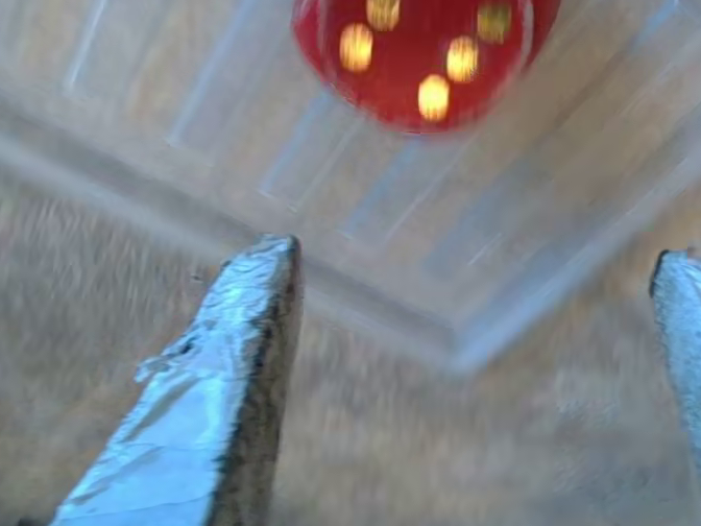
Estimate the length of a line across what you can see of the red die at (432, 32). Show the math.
Real size ≈ 5.7 cm
Endpoints: (293, 32), (549, 32)
Apparent size = 549 − 293 = 256 px
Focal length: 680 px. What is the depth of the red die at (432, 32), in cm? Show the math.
Distance from the camera = focal length × real size / apparent size = 680 × 5.7 / 256 = 15.1 cm
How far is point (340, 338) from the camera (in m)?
0.288
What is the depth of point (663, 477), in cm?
36.4
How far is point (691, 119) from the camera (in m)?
0.211
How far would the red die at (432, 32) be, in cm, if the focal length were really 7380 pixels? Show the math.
Distance from the camera = focal length × real size / apparent size = 7380 × 5.7 / 256 = 164.3 cm
